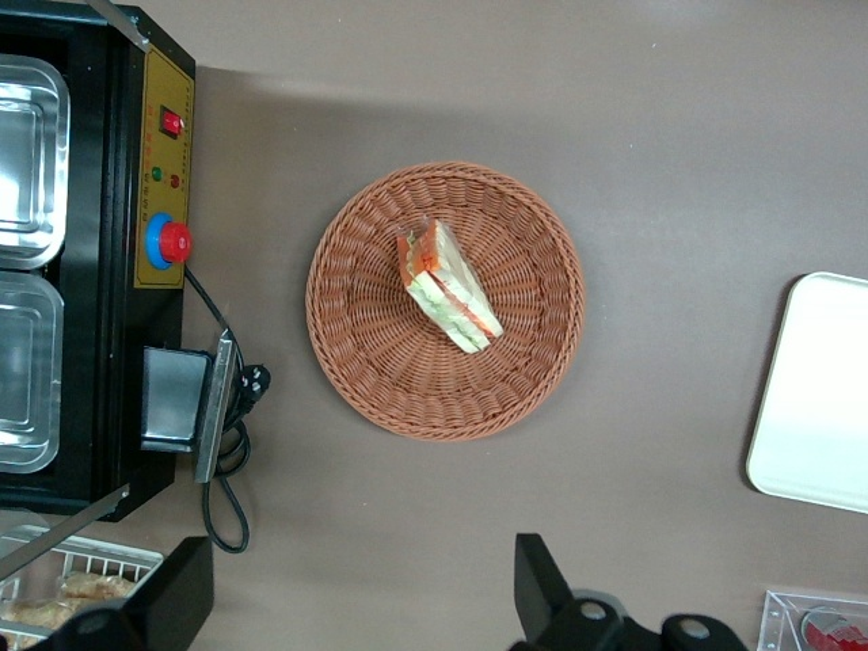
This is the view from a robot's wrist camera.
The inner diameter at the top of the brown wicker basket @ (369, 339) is 27.3 cm.
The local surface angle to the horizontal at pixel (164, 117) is 89°.
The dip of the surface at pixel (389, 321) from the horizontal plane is 1°.
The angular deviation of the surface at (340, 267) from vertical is 37°.
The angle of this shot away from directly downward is 3°.
